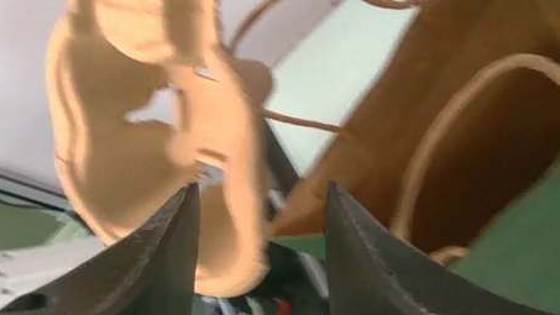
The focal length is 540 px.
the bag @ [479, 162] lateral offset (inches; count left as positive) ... -5.9
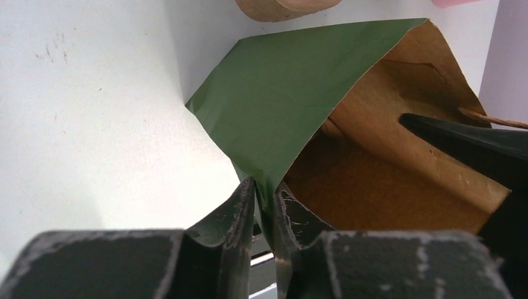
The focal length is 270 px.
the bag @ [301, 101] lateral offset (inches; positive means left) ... -0.9
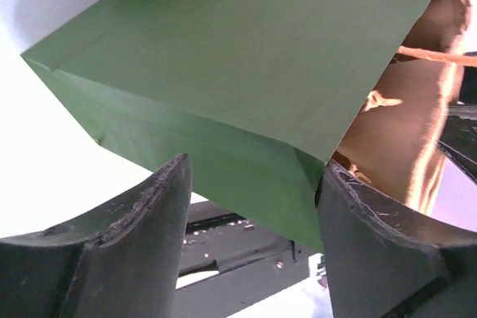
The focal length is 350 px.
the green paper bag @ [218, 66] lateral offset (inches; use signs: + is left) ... 0.7
